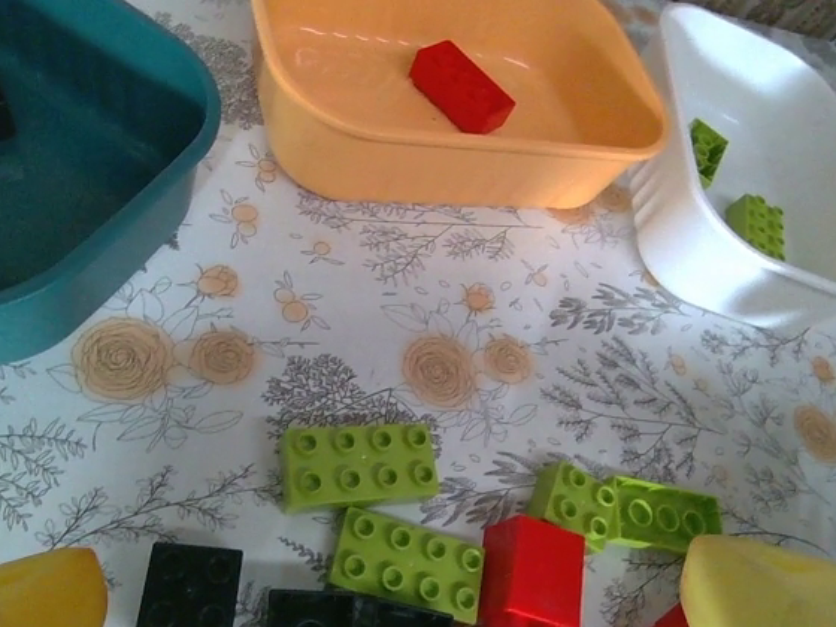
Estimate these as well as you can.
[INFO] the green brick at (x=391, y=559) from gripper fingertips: 149 millimetres.
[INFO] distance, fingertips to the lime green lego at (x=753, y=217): 428 millimetres.
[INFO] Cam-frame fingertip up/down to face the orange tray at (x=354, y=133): Up.
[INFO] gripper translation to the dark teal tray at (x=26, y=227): 160 millimetres to the left, 13 millimetres up and 185 millimetres forward.
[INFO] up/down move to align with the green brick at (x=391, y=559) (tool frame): 104 millimetres down.
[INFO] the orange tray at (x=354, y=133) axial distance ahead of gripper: 209 millimetres.
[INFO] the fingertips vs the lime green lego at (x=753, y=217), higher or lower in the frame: Lower.
